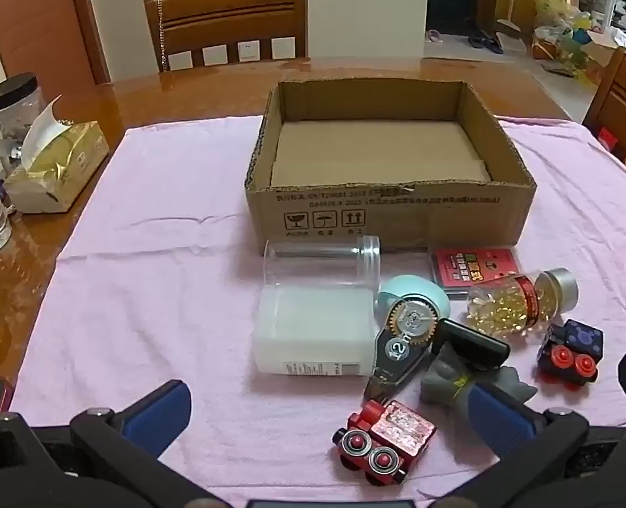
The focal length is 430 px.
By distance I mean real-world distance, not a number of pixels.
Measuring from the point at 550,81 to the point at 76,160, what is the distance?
3189 millimetres

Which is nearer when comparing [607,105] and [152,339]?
[152,339]

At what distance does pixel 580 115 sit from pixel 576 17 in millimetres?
1492

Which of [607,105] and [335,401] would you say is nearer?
[335,401]

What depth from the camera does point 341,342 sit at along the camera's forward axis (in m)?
0.282

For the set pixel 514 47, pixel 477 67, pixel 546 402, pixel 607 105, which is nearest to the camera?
pixel 546 402

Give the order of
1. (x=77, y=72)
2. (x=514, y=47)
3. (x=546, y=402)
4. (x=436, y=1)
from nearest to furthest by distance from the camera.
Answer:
(x=546, y=402) → (x=77, y=72) → (x=514, y=47) → (x=436, y=1)

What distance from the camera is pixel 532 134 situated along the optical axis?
53.4cm

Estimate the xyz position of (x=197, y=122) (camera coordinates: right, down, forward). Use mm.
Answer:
(-167, -193, 583)

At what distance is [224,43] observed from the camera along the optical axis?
92.3cm

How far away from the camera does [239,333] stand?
0.333 metres

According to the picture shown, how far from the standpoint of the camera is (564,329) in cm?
29.1

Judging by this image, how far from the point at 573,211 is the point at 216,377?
1.357ft

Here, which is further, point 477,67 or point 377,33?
point 377,33

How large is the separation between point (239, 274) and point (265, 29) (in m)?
0.774

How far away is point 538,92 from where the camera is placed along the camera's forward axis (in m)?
0.661

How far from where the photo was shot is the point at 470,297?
31.9 centimetres

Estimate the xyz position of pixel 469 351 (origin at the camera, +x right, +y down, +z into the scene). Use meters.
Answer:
(0.100, 0.062, 0.255)

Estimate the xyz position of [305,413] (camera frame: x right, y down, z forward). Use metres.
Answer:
(-0.006, 0.111, 0.283)

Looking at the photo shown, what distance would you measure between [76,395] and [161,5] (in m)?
0.903

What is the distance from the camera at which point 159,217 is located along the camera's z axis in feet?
1.440

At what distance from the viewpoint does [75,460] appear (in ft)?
0.254

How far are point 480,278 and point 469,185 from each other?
8.2 cm
